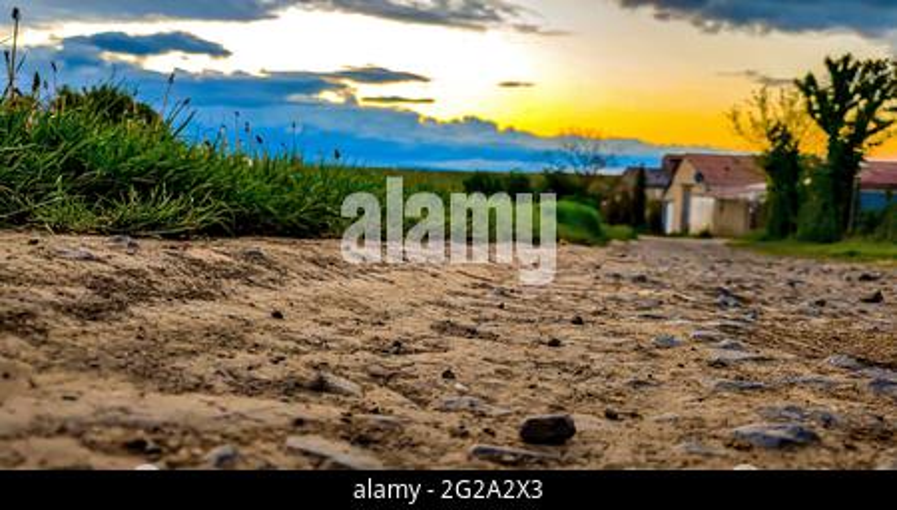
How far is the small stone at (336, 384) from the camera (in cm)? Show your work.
Edge pixels: (309, 383), (362, 393)
Actual span: about 18.7 cm
Span in pixels = sqrt((362 - 309)^2 + (393 - 383)^2) = 54 px
Focal length: about 990 px
Depth = focal length * actual span / span in pixels = 990 * 18.7 / 54 = 342.8 cm
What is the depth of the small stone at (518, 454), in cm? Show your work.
Edge pixels: (469, 452), (557, 460)
Actual span: about 25.3 cm
Span in pixels = sqrt((557 - 469)^2 + (460 - 452)^2) = 88 px
Depth = focal length * actual span / span in pixels = 990 * 25.3 / 88 = 284.6 cm
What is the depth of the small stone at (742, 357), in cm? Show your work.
Edge pixels: (708, 364), (769, 356)
Actual span: about 30.3 cm
Span in pixels = sqrt((769 - 708)^2 + (364 - 356)^2) = 62 px
Depth = focal length * actual span / span in pixels = 990 * 30.3 / 62 = 483.8 cm
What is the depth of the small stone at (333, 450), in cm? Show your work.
Edge pixels: (286, 438), (383, 466)
Actual span: about 27.0 cm
Span in pixels = sqrt((383 - 286)^2 + (466 - 438)^2) = 101 px
Depth = focal length * actual span / span in pixels = 990 * 27.0 / 101 = 264.7 cm
